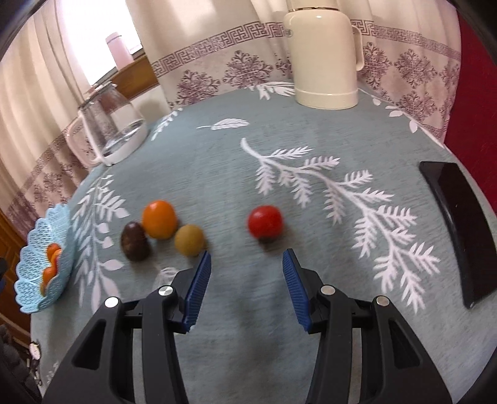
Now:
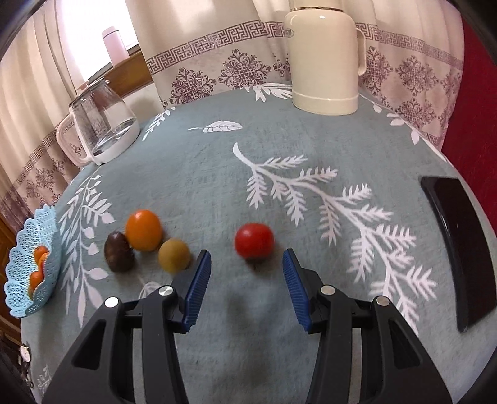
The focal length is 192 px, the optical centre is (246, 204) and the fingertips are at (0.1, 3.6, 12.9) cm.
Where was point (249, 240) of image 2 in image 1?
[260, 222]
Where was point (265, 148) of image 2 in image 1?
[271, 141]
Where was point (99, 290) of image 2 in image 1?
[114, 280]
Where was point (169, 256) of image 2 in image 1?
[185, 241]
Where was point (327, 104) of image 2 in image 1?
[328, 99]
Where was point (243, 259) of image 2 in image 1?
[255, 239]
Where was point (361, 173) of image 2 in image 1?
[362, 161]
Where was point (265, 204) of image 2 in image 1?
[273, 190]
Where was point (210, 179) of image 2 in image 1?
[220, 171]
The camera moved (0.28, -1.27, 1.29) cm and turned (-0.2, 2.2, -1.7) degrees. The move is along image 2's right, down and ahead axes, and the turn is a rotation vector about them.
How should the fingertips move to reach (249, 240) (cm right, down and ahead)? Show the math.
In image 1: (260, 222)
Lens distortion: too large to triangulate
Estimated depth ≈ 12.8 cm
Right of the camera = (x - centre x) * depth / focal length = (249 - 246) * 12.8 / 192 = 0.2 cm
Down from the camera = (y - centre y) * depth / focal length = (240 - 204) * 12.8 / 192 = 2.4 cm
Offset = (right, down, depth) - fingertips = (0.2, 2.4, 12.8) - (0.1, 3.6, 12.9) = (0.1, -1.2, -0.1) cm
Would the fingertips close on that exact spot? maybe
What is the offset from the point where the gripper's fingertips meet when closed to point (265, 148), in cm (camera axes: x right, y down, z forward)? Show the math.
In image 1: (271, 141)
Lens distortion: small
Without the rotation = (271, 141) rotated by (0.2, -2.2, 1.7) degrees = (265, 141)
Shift in y = 141 - 148 = -7 px, too small to triangulate
Estimated depth ≈ 22.4 cm
Right of the camera ≈ 2.3 cm
Down from the camera ≈ -6.8 cm
Offset = (right, down, depth) - fingertips = (2.3, -6.8, 22.4) - (0.1, 3.6, 12.9) = (2.2, -10.4, 9.5) cm
Would the fingertips close on that exact spot? no
